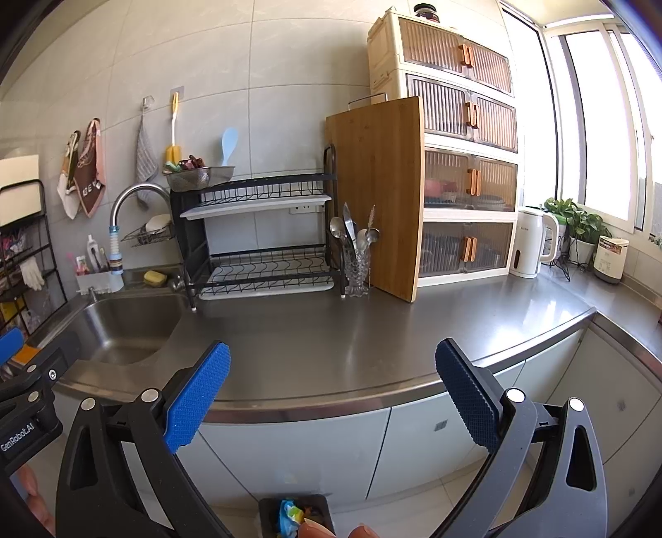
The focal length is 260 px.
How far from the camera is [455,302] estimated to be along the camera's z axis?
608 millimetres

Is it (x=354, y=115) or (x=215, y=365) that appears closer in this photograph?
(x=215, y=365)

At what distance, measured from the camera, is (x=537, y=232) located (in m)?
0.652

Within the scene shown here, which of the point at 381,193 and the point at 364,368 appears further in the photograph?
the point at 381,193

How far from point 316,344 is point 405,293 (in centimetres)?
26.9

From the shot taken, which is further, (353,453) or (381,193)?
(381,193)

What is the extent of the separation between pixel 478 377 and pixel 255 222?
807mm

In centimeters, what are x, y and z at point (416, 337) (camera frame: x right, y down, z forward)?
(17.5, 13.3, 48.6)

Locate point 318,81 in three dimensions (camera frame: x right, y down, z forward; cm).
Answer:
(-3.9, -60.9, 64.9)

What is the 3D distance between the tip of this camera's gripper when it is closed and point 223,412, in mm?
313

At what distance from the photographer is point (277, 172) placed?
74.9 cm

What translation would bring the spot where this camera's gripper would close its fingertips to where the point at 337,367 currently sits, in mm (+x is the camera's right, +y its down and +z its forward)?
(11, 128, 290)

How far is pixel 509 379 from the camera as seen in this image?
44.4 centimetres

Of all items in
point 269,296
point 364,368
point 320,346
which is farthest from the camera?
point 269,296

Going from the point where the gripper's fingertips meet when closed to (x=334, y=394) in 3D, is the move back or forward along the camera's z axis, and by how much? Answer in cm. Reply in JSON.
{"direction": "forward", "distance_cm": 23.4}

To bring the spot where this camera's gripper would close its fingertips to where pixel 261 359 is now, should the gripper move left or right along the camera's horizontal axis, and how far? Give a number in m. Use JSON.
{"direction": "left", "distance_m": 0.128}

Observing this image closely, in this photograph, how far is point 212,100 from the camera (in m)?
0.618

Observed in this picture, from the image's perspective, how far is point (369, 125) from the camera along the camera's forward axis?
561mm

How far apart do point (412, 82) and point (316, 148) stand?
36.5cm

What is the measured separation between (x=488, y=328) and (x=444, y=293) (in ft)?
0.625

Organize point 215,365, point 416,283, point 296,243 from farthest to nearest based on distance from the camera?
point 296,243, point 416,283, point 215,365

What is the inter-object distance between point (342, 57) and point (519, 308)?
0.936 m

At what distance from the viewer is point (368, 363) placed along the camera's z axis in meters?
0.426

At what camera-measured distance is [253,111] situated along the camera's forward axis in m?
0.659

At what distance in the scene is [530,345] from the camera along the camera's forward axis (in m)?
0.405

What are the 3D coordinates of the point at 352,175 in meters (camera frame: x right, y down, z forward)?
(0.059, -0.263, 0.659)

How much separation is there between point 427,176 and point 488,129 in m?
0.277
